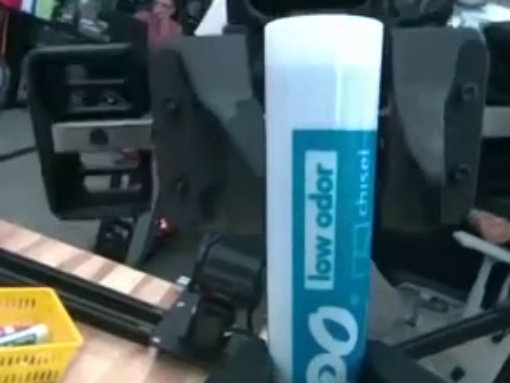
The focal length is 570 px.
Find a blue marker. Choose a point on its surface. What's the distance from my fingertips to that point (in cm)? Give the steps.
Where the fingertips would meet: pixel (318, 370), depth ≈ 11.0 cm
Blue marker: pixel (322, 49), depth ≈ 8.2 cm
Ahead = object depth − fingertip depth = 8.2 − 11.0 = -2.8 cm
Right of the fingertips ≈ -0.2 cm
Down from the fingertips ≈ -5.1 cm
Total distance = √(ahead² + right² + down²) = √((-2.8)² + (-0.2)² + (-5.1)²) = 5.8 cm
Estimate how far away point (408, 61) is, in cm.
16.0
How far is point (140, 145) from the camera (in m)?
0.19
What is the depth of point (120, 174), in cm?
19.9
